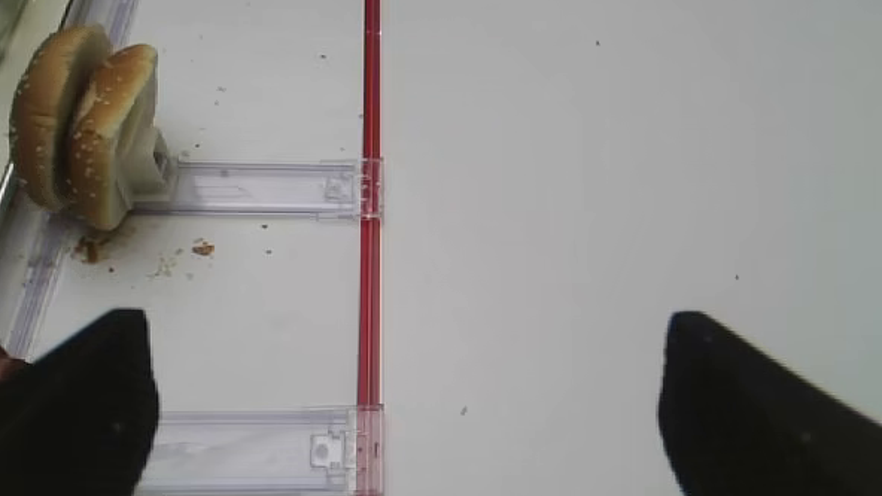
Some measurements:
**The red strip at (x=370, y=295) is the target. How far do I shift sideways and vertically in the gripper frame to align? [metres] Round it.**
It's 0.02 metres to the left and 0.12 metres down in the gripper's frame.

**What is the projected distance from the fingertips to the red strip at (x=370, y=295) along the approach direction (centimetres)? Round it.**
About 22 centimetres, forward only.

